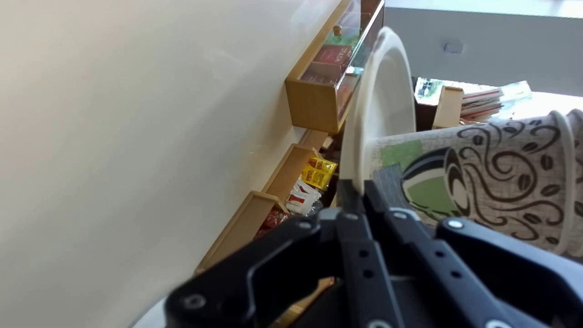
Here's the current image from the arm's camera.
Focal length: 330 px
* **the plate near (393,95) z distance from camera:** 0.3 m.
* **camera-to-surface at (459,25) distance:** 2.4 m.
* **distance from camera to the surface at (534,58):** 2.3 m.
